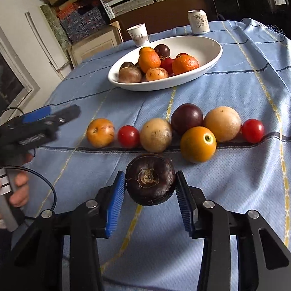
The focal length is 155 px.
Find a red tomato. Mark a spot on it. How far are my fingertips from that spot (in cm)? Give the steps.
Where the fingertips would meet: at (152, 178), depth ~ 12.9 cm
Red tomato: at (128, 137), depth ~ 19.2 cm
Ahead = object depth - fingertip depth = 19.2 - 12.9 = 6.3 cm
Right of the fingertips ~ -2.9 cm
Down from the fingertips ~ -3.5 cm
Total distance = sqrt(ahead**2 + right**2 + down**2) = sqrt(6.3**2 + (-2.9)**2 + (-3.5)**2) = 7.8 cm
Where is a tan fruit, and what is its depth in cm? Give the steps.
Position in the image: (156, 135)
Edges: (139, 135), (172, 135)
Size in the image = 172 - 139 = 33 px
True size ~ 3.8 cm
Depth = focal length * true size / size in the image = 155 * 3.8 / 33 = 17.8 cm
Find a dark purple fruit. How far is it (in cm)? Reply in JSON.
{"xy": [150, 179], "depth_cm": 11.5}
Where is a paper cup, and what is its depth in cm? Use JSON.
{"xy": [137, 34], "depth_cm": 47.8}
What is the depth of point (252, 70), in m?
0.23
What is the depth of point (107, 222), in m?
0.07
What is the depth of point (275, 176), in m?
0.12
